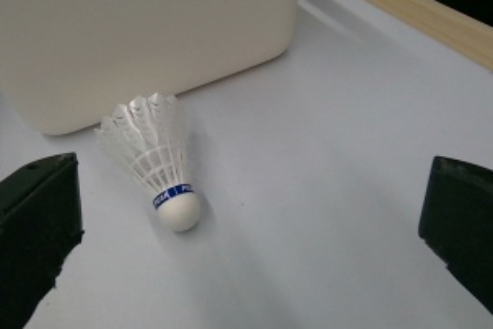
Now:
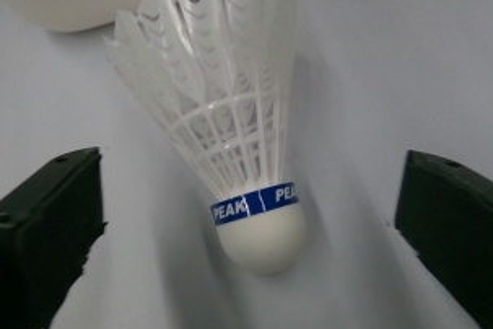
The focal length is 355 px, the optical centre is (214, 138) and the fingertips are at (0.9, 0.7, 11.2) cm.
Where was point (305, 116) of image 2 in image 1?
[199, 161]
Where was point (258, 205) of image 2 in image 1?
[174, 192]
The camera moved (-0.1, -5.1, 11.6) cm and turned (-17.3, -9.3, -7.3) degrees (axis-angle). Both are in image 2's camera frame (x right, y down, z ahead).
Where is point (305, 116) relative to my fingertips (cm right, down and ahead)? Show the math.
Match in image 1: (199, 161)
Lens distortion: small
With the camera's turn undone = (199, 161) rotated by (17.3, 9.3, 7.3) degrees = (262, 54)
Shift in y = 54 - 116 = -62 px
Pixels from centre = 54 - 138 = -84 px
Depth = (focal length × move down - pixels from centre × move ahead) / shift = (355 × (-5.1) - (-84) × 11.6) / (-62) = (-1810.5 - (-974.4)) / (-62) = -836.1 / (-62) = 13.5 cm
Right of the camera = (x - centre x) × depth / focal length = (305 - 214) × 13.5 / 355 = 3.5 cm
Down from the camera = (y - centre y) × depth / focal length = (116 - 138) × 13.5 / 355 = -0.8 cm
Offset = (right, down, depth) - fingertips = (3.5, -0.8, 13.5) - (0.9, 0.7, 11.2) = (2.6, -1.5, 2.3) cm
Between the fingers? no
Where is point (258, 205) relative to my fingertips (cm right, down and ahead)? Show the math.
Match in image 1: (174, 192)
Lens distortion: small
With the camera's turn undone = (174, 192) rotated by (17.3, 9.3, 7.3) degrees = (232, 82)
Shift in y = 82 - 205 = -123 px
Pixels from centre = 82 - 138 = -56 px
Depth = (focal length × move down - pixels from centre × move ahead) / shift = (355 × (-5.1) - (-56) × 11.6) / (-123) = (-1810.5 - (-649.6)) / (-123) = -1160.9 / (-123) = 9.4 cm
Right of the camera = (x - centre x) × depth / focal length = (258 - 214) × 9.4 / 355 = 1.2 cm
Down from the camera = (y - centre y) × depth / focal length = (205 - 138) × 9.4 / 355 = 1.8 cm
Offset = (right, down, depth) - fingertips = (1.2, 1.8, 9.4) - (0.9, 0.7, 11.2) = (0.3, 1.1, -1.8) cm
Between the fingers? yes
